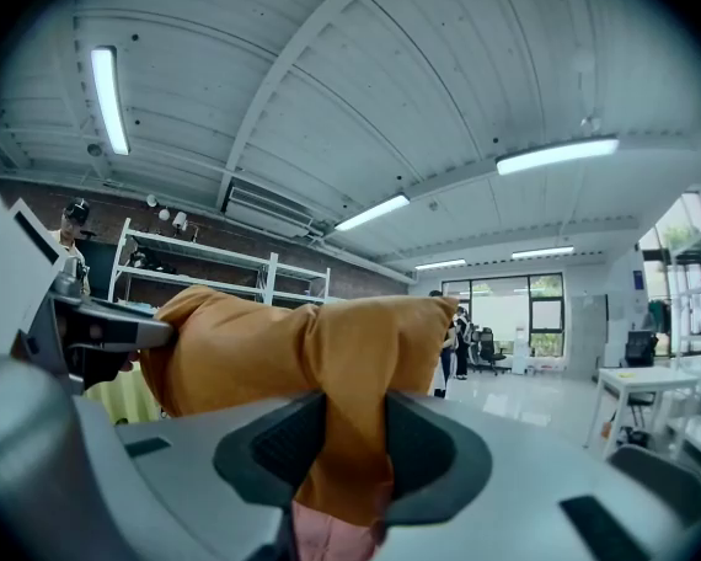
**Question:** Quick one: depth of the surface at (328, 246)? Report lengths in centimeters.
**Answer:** ~348.9 centimeters

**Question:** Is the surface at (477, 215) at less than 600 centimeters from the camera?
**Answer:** yes

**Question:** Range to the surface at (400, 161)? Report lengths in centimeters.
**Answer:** ~184.4 centimeters

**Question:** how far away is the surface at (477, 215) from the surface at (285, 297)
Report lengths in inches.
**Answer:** ~127.5 inches

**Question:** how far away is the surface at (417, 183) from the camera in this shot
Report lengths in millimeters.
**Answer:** ~2124 millimeters

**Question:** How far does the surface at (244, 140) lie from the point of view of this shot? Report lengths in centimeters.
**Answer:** ~140.7 centimeters

